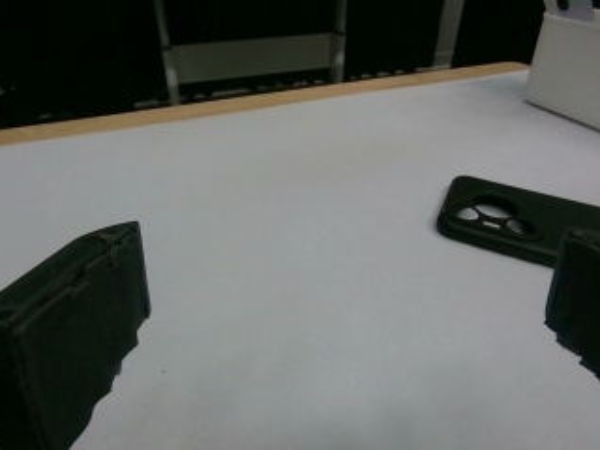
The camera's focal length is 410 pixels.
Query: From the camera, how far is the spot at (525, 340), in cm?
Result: Around 19.8cm.
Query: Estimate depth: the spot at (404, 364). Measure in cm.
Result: Around 18.7cm.
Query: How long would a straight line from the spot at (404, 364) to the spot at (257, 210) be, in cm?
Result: Around 14.6cm.
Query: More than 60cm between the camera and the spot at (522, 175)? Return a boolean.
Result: False
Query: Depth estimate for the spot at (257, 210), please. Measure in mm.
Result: Around 286mm.
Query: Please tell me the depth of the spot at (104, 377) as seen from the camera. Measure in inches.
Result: Around 3.0in.
